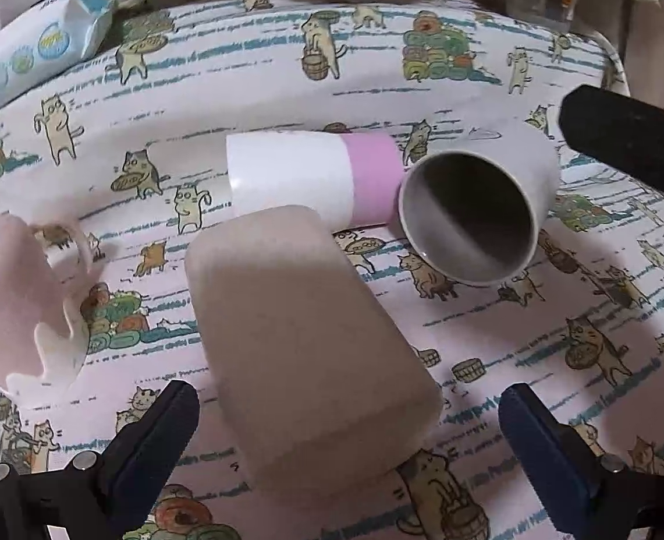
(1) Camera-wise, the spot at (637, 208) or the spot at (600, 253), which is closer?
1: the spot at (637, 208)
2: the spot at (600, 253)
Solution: 2: the spot at (600, 253)
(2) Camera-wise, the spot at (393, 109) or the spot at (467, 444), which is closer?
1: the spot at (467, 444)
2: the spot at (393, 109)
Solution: 1: the spot at (467, 444)
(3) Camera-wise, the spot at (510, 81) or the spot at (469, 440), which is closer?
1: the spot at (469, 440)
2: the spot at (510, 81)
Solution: 1: the spot at (469, 440)
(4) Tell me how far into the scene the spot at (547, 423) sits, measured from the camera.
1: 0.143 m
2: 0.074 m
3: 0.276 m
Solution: 2: 0.074 m
